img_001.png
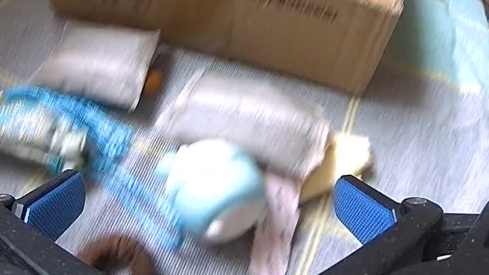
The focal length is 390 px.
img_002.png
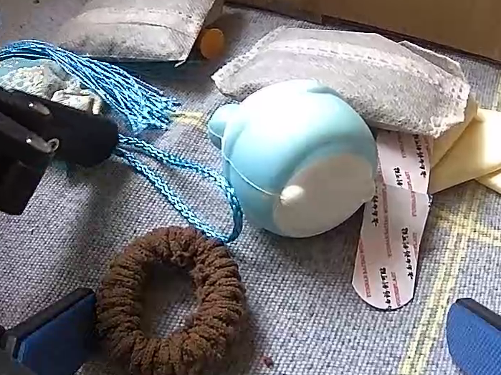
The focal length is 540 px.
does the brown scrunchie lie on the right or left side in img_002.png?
left
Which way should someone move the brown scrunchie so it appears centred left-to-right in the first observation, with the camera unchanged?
right
